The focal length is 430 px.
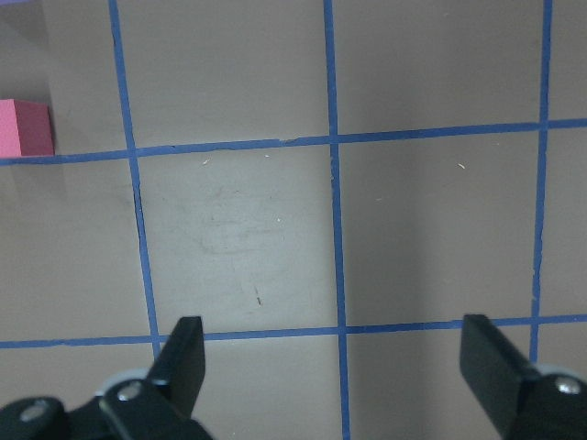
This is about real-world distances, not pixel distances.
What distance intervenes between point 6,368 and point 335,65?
57.1 cm

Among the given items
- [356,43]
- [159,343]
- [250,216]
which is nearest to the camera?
[356,43]

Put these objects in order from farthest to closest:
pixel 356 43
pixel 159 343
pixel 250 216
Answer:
pixel 159 343 → pixel 250 216 → pixel 356 43

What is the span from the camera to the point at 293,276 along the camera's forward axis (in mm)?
532

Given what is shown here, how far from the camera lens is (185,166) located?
50.9 centimetres

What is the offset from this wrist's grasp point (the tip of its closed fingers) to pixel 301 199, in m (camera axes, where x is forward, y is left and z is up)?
(0.354, 0.011, 0.062)

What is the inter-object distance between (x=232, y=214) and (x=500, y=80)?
1.130 feet

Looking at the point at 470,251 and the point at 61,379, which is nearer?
the point at 470,251

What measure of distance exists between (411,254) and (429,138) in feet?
0.457

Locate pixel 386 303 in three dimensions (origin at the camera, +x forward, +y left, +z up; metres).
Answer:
(0.535, -0.107, -0.106)

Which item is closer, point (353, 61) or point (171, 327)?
point (353, 61)

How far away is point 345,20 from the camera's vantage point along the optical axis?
0.474 meters

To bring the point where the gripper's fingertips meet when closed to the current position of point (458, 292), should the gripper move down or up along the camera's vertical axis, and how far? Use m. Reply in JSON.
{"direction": "down", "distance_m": 0.053}

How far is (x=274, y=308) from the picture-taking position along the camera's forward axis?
54.0 cm

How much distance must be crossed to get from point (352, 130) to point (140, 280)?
12.57 inches

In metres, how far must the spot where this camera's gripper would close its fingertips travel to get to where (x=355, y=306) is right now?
0.389

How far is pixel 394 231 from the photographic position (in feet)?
1.698

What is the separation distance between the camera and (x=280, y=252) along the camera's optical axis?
527 millimetres

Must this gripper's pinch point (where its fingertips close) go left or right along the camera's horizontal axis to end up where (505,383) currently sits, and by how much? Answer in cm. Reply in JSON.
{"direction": "right", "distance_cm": 4.2}

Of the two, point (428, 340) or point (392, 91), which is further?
point (428, 340)

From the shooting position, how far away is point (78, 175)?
514 mm

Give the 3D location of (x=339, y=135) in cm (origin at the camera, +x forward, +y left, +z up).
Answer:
(49.8, -4.5, 9.7)

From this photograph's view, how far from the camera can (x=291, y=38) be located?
0.479m

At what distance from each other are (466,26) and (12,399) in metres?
0.736

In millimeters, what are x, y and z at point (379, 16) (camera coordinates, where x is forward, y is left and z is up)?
(472, -86, 222)

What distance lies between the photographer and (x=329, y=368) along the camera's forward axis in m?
0.553

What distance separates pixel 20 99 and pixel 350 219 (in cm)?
41.2
